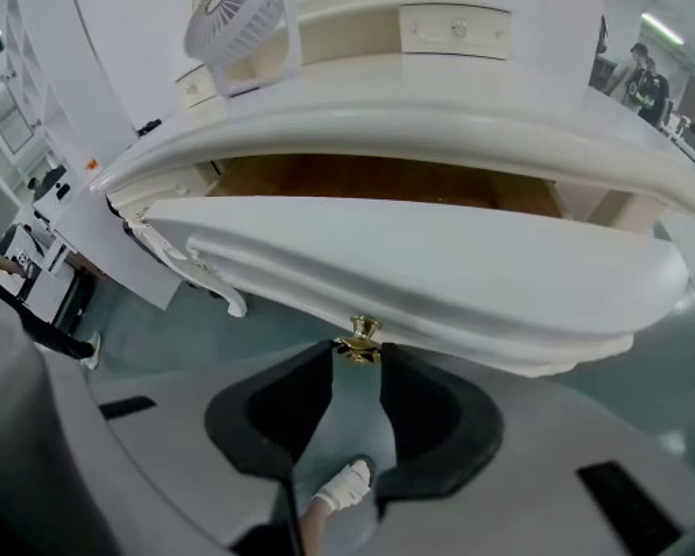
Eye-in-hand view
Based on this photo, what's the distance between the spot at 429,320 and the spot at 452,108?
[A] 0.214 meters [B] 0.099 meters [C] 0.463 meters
[B]
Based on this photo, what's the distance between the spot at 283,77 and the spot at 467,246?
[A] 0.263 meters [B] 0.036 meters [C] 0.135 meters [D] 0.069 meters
[A]
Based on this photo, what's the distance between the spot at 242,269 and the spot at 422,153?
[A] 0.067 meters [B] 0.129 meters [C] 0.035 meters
[B]
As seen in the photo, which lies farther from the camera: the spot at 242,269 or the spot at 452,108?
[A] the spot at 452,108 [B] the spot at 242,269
[B]
